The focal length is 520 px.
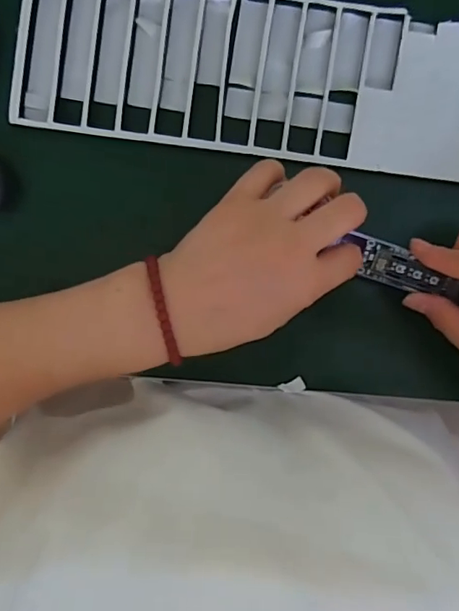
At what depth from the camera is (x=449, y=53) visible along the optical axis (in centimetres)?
36.0

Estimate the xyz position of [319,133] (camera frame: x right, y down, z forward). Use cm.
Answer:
(6.3, -12.0, 36.7)

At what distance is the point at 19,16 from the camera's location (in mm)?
364

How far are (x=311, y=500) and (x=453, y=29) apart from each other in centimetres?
32.5

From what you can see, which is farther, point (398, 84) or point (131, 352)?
point (398, 84)

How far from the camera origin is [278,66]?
368mm

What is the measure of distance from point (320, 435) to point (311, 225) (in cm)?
12.8

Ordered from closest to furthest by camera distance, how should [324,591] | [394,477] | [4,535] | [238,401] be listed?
[324,591], [4,535], [394,477], [238,401]

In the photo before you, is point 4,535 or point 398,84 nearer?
point 4,535

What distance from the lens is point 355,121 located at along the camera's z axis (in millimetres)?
366

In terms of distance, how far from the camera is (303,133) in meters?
0.37

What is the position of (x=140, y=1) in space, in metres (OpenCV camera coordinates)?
(-0.061, -0.210, 0.366)

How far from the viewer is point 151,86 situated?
36.9cm

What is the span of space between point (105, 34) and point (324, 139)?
0.17 meters

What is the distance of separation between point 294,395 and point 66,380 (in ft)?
0.53

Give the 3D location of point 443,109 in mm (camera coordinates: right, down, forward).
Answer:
(150, -137, 364)

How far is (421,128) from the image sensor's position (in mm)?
366

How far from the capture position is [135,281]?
0.29 m

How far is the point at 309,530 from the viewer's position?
9.73 inches

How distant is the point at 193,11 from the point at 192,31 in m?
0.01

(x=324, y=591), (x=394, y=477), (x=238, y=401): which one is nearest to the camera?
(x=324, y=591)

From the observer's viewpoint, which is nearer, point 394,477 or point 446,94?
point 394,477

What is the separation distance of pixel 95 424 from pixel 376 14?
34.1 cm
